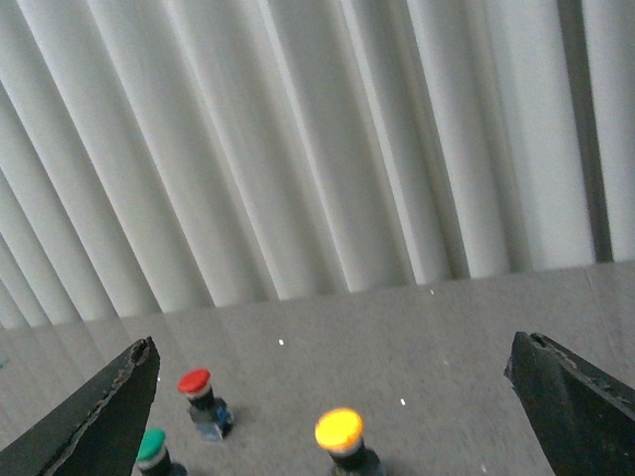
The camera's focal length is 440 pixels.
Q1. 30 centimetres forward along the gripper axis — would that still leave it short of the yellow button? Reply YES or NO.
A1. NO

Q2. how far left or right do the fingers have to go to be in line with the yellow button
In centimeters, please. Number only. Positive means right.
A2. +3.3

